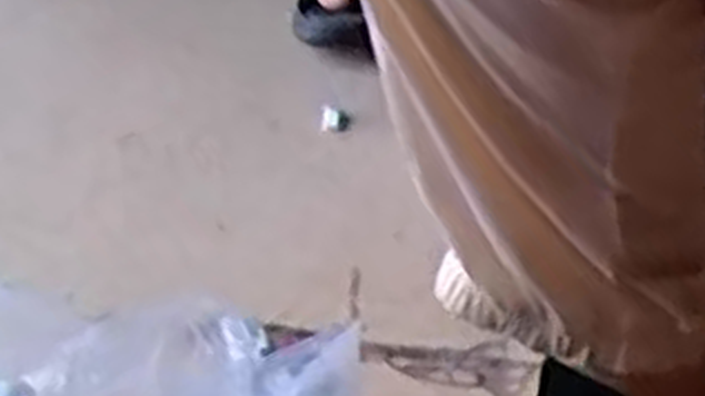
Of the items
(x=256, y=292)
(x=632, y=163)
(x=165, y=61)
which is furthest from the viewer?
(x=165, y=61)

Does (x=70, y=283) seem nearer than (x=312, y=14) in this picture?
Yes

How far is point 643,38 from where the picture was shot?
408 millimetres

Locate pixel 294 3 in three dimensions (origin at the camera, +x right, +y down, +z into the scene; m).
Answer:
(-0.046, -0.154, 1.020)

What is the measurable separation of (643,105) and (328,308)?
1.126 feet

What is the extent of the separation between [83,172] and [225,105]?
125 mm

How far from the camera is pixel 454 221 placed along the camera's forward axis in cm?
49.4

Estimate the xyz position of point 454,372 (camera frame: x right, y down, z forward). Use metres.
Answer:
(0.055, 0.094, 0.694)

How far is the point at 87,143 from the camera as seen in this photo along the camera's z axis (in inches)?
34.39

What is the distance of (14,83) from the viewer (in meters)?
0.93

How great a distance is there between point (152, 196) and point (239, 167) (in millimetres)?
65

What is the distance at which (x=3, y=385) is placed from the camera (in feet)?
1.80

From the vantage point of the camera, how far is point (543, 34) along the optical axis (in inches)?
15.69

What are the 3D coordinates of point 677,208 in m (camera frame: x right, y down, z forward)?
(0.121, 0.004, 0.479)

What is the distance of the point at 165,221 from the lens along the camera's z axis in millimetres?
801

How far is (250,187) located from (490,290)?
0.36m

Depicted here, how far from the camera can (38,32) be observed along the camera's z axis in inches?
39.02

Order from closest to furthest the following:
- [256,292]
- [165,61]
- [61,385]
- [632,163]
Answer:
[632,163] < [61,385] < [256,292] < [165,61]

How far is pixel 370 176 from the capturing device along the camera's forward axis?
0.84 meters

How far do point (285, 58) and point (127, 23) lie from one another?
12.8cm

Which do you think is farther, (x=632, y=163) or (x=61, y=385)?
(x=61, y=385)

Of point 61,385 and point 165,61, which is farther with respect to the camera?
point 165,61

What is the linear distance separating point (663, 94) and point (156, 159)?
492 mm
